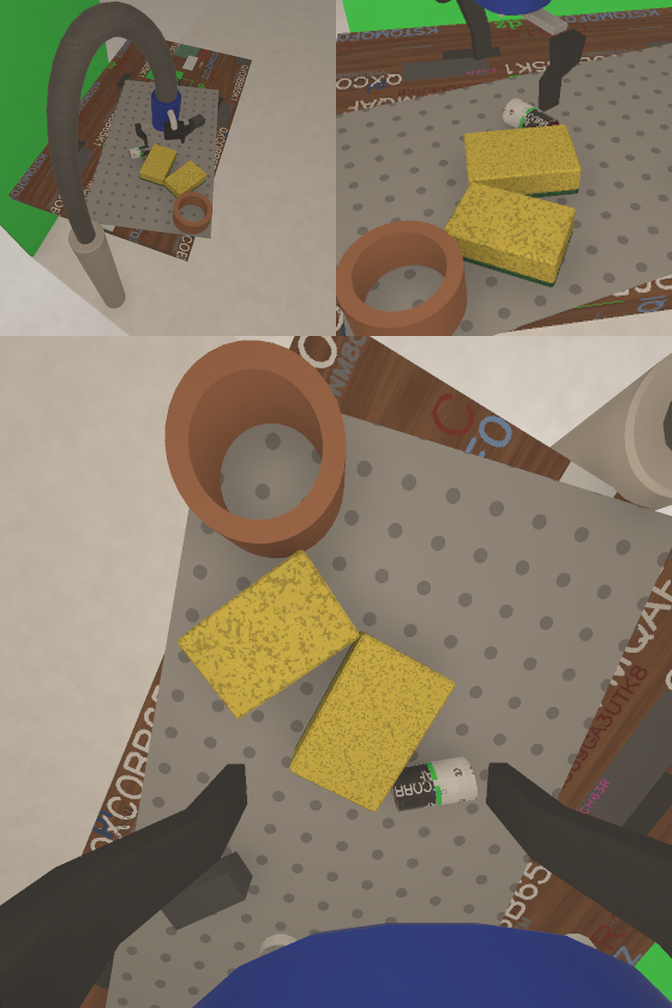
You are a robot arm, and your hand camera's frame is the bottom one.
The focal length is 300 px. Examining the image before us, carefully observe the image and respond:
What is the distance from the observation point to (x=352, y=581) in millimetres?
231

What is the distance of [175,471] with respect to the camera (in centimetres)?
17.4

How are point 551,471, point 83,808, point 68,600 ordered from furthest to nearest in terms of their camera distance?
1. point 83,808
2. point 68,600
3. point 551,471

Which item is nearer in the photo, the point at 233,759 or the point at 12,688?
the point at 233,759

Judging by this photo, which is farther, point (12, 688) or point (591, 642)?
point (12, 688)

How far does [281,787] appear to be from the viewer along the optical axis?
26.4cm

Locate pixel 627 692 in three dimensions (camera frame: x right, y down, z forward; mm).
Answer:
(238, 16, 248)

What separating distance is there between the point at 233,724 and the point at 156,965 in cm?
26.8

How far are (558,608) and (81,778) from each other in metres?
1.260

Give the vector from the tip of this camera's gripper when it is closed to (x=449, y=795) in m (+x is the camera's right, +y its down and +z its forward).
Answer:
(0.074, 0.051, 0.116)

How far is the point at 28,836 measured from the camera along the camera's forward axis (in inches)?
38.85

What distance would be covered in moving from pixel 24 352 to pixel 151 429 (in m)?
0.334

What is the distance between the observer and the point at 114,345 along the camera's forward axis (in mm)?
731

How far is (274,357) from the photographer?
0.163 meters

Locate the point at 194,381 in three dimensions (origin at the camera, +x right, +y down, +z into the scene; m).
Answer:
(-0.077, -0.159, 0.166)

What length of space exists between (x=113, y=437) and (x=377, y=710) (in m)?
1.022

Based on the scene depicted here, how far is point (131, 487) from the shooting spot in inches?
31.13

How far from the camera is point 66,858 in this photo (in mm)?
1002

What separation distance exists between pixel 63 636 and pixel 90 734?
29.9 centimetres

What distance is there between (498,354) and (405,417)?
2.820 ft

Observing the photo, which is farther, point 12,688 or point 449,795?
point 12,688

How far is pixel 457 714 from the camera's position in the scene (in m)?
0.251

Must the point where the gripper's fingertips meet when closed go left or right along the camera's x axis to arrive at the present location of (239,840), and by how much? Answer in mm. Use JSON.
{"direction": "left", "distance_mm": 98}

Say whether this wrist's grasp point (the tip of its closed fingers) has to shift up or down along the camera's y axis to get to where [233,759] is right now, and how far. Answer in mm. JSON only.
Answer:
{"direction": "down", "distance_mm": 32}

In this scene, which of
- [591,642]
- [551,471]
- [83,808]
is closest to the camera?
[551,471]

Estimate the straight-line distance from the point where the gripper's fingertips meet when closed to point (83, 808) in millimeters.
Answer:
1245

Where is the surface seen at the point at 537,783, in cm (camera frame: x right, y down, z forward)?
(17.5, 9.6, 26.3)
